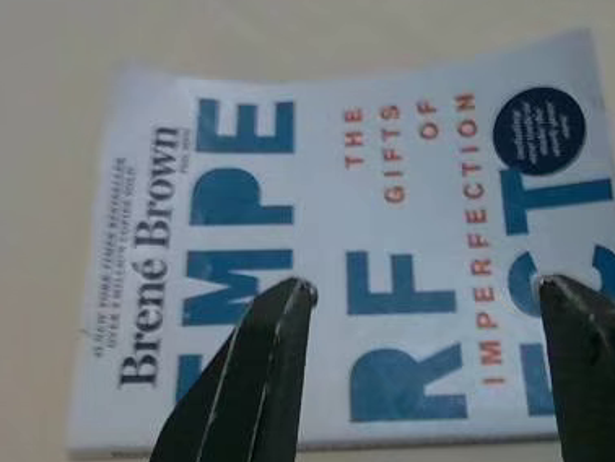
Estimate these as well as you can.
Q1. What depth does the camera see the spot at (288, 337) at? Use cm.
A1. Its depth is about 9.5 cm.

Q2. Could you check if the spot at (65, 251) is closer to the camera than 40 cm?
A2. yes

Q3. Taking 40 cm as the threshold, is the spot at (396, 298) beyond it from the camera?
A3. no

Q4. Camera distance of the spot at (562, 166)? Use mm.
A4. Roughly 251 mm.

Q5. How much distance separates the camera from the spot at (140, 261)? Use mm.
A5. It's 253 mm away.

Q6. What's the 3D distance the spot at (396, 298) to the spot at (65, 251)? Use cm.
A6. About 13.8 cm apart.

